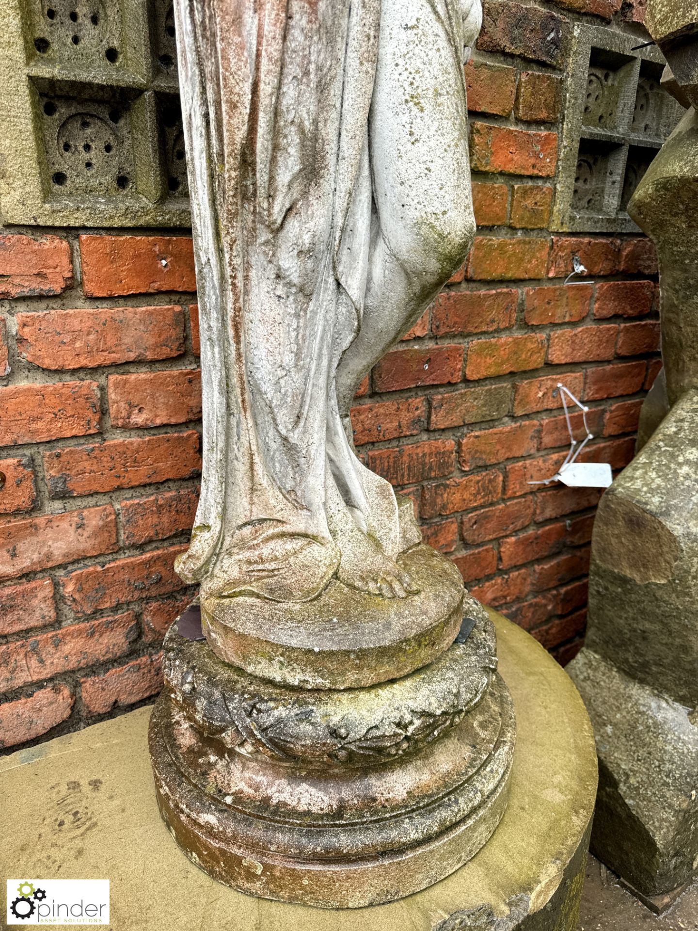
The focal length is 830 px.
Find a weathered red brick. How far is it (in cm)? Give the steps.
Location: (99, 336)
Opposite edges: (17, 340), (182, 330)
Apparent span = sqrt((182 - 17)^2 + (340 - 330)^2) = 165 px
Actual span: about 21.3 cm
Depth = focal length * actual span / apparent span = 830 * 21.3 / 165 = 107.1 cm
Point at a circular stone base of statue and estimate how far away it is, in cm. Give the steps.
Location: (332, 773)
Opposite edges: (156, 781), (508, 764)
Apparent span = sqrt((508 - 156)^2 + (781 - 764)^2) = 352 px
Actual span: about 38.1 cm
Depth = focal length * actual span / apparent span = 830 * 38.1 / 352 = 89.8 cm
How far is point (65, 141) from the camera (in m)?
1.026
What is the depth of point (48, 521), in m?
1.095
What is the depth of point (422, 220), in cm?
84.8
